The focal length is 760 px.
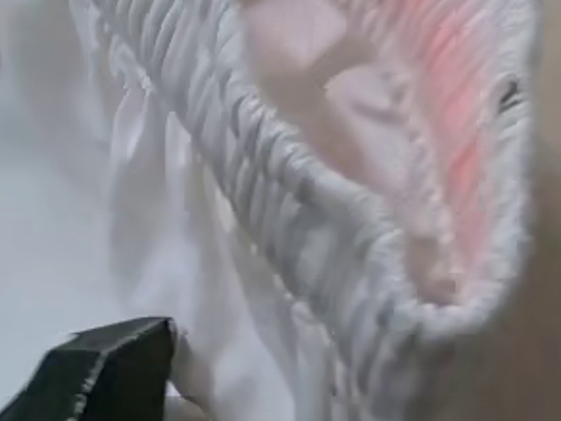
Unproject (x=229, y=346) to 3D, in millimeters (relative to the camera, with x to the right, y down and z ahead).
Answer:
(-7, 19, 106)

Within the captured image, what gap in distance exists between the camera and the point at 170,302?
11.9 centimetres

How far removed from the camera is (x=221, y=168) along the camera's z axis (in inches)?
3.59

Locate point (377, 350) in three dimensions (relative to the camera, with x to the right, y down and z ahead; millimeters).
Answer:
(9, 13, 68)

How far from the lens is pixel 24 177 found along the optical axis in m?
0.164

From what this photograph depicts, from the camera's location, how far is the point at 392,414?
2.78 inches

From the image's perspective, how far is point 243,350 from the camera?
0.104 m

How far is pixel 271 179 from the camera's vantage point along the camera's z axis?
0.267ft

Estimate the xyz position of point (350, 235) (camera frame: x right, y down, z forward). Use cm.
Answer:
(0.7, 0.2, 7.2)

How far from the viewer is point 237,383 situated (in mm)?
103

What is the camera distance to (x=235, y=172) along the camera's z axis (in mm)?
88

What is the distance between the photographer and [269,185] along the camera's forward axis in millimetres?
82
